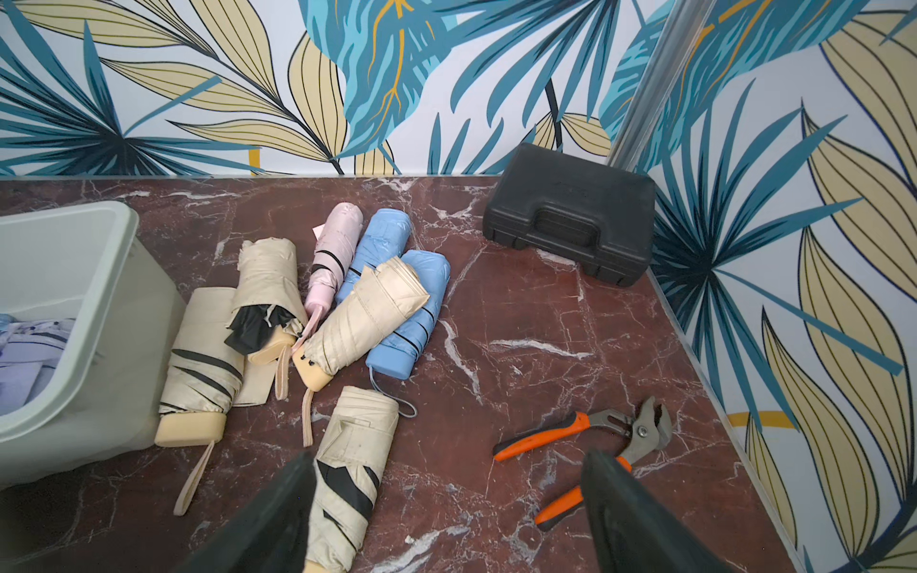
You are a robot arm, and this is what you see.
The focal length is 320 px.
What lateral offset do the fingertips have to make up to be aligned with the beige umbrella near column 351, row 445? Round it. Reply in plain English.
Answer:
That's 10 centimeters left.
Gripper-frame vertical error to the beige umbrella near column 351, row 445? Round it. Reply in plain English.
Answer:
It's 18 centimeters down in the gripper's frame.
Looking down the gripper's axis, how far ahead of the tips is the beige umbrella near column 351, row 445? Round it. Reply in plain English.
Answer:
Around 15 centimeters forward.
